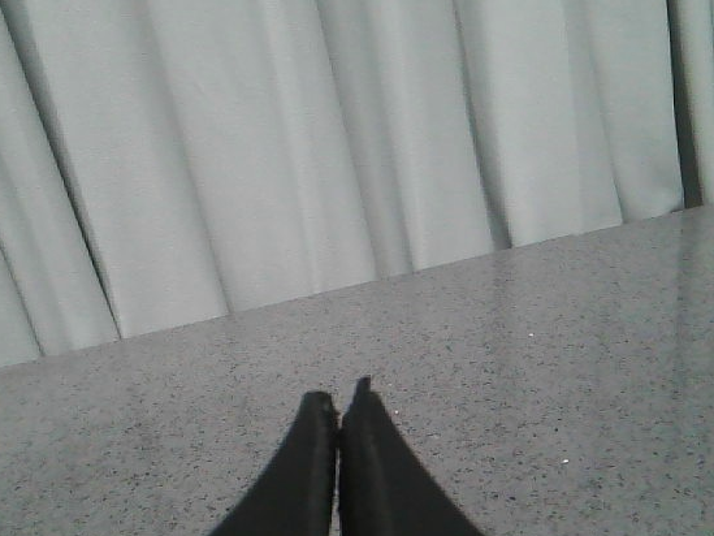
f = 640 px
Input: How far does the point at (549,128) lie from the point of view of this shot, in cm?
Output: 66.8 cm.
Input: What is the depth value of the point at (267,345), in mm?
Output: 559 mm.
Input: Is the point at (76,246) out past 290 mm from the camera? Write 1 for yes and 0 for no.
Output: 1
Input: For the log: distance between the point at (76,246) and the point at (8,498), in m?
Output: 0.248 m.
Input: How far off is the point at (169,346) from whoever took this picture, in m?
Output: 0.589 m.
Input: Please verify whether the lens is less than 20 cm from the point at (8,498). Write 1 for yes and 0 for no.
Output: 0
